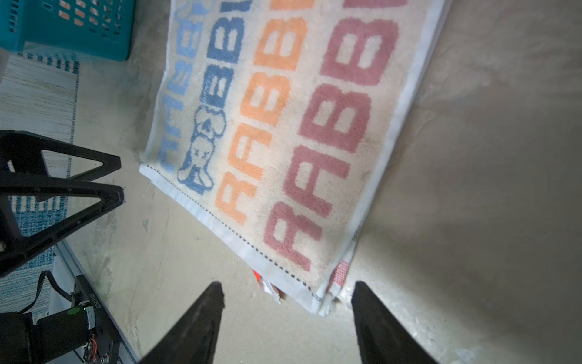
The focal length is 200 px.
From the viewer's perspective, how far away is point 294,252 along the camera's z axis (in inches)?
6.15

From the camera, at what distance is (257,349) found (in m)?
0.175

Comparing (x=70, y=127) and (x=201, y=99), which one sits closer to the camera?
(x=201, y=99)

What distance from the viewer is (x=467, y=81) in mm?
105

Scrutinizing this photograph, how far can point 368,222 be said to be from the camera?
12.9 centimetres

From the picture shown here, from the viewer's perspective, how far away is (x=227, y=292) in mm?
196

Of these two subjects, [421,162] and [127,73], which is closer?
[421,162]

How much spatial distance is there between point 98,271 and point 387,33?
0.531 m

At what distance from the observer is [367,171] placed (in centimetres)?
12.9

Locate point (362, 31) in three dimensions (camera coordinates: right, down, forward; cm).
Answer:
(4.7, -8.8, 13.0)

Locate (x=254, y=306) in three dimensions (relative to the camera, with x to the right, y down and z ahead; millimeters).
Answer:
(-29, 103, 178)

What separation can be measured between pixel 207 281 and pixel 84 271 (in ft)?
1.277

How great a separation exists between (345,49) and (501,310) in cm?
15.7

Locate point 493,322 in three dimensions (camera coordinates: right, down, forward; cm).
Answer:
(10.0, 6.5, 9.9)

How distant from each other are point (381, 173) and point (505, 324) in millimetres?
87

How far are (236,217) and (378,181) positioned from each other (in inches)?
4.84

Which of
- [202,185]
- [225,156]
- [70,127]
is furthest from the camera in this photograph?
[70,127]

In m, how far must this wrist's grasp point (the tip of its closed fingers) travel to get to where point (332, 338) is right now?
0.077

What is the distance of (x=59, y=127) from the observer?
19.66 inches

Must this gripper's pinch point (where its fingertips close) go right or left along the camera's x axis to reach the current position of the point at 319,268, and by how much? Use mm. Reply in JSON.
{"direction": "right", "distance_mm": 24}

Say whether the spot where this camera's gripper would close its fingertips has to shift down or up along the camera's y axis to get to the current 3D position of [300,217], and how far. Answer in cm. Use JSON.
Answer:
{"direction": "up", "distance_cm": 2.4}

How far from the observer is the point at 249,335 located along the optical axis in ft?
0.592

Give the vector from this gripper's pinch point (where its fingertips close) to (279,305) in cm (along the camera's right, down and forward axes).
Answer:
(-0.6, 4.4, 7.0)

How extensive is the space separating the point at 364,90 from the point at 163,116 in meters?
0.239

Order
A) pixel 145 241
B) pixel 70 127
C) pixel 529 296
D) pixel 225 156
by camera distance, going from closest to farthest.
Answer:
pixel 529 296, pixel 225 156, pixel 145 241, pixel 70 127

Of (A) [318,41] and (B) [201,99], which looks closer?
(A) [318,41]

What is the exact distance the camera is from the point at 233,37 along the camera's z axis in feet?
0.607
